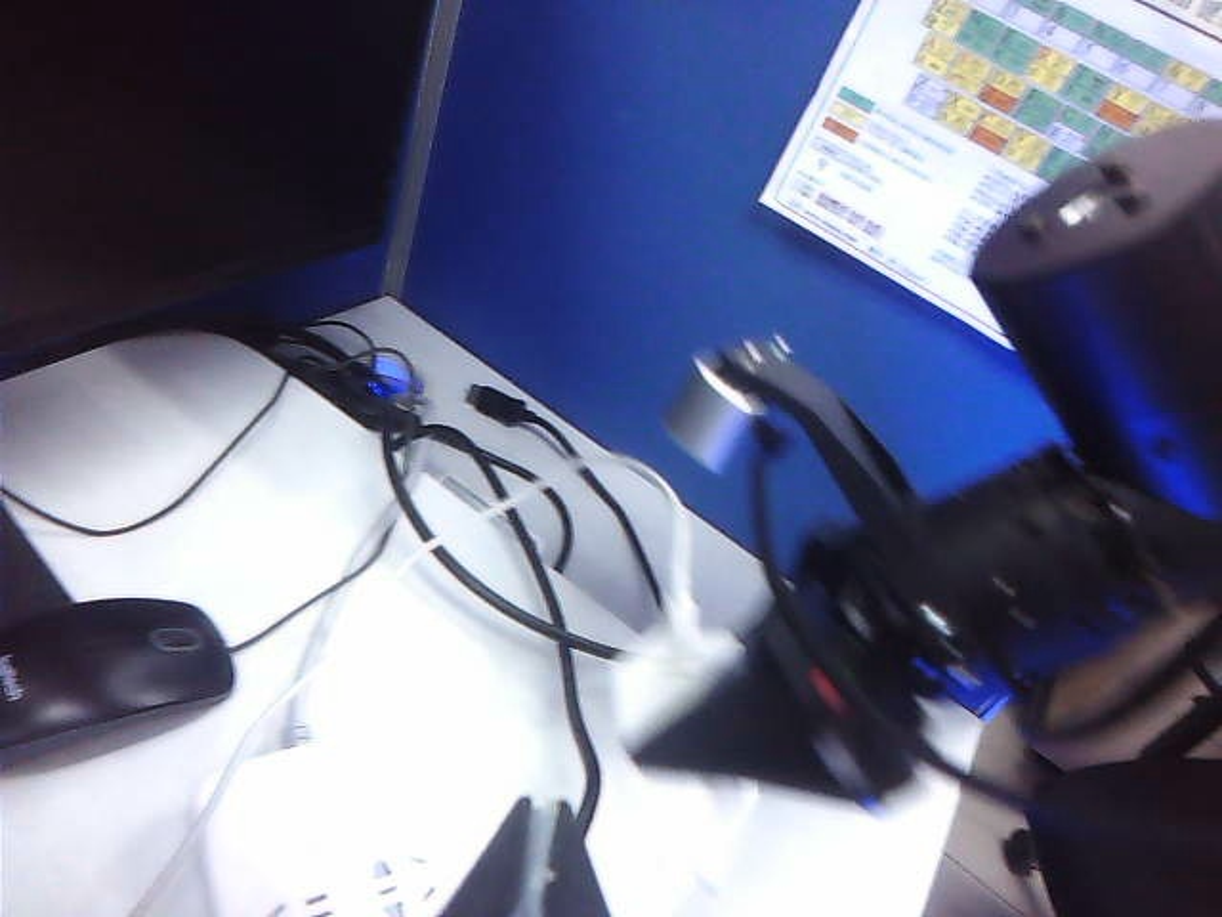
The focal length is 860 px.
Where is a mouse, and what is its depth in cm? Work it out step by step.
Pixel: (107, 669)
Edges: (87, 602), (121, 725)
Size in the image = √((121 − 87)² + (725 − 602)²) = 128 px
True size ≈ 5.5 cm
Distance = focal length × true size ÷ size in the image = 860 × 5.5 ÷ 128 = 37.0 cm
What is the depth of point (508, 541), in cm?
51.9
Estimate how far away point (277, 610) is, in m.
0.436
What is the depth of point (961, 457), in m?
0.541
